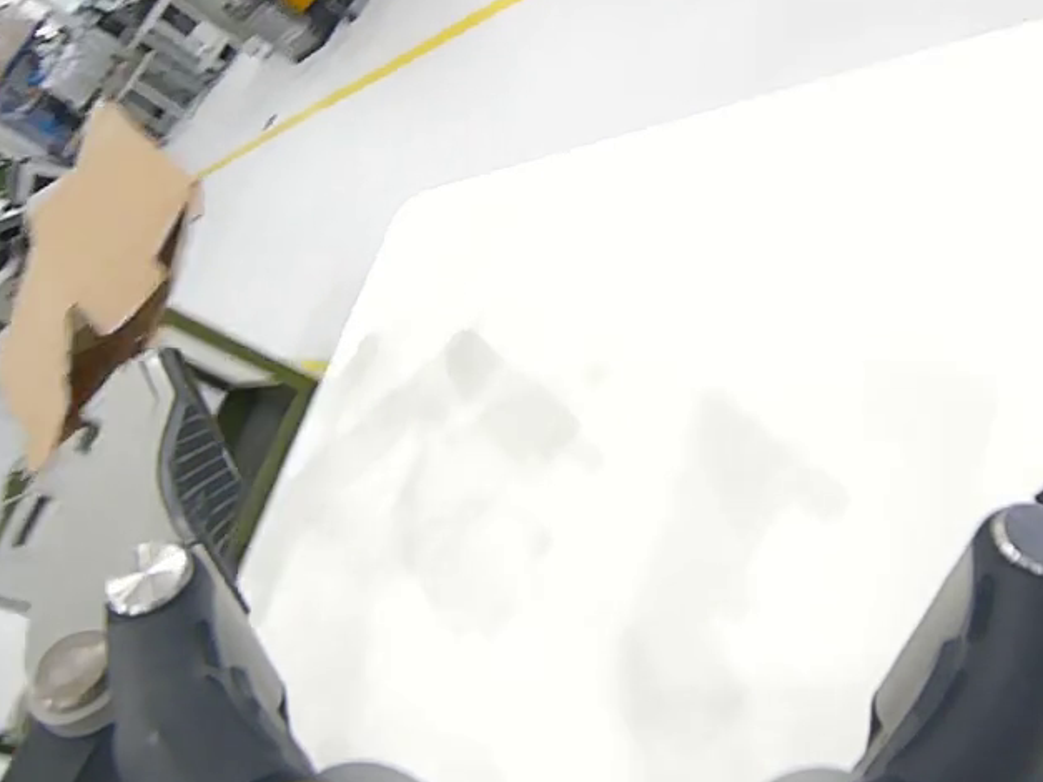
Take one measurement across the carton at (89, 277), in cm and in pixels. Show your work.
Actual size ≈ 19.0 cm
Edges: (29, 468), (138, 125)
Apparent size = √((138 − 29)² + (468 − 125)²) = 360 px
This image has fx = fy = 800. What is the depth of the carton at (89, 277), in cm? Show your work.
Depth = focal length × actual size / apparent size = 800 × 19.0 / 360 = 42.2 cm
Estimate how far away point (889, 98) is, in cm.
44.7
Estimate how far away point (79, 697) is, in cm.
7.4
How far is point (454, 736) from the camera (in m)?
0.440
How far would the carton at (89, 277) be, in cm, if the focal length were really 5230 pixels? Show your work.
Depth = focal length × actual size / apparent size = 5230 × 19.0 / 360 = 276.0 cm
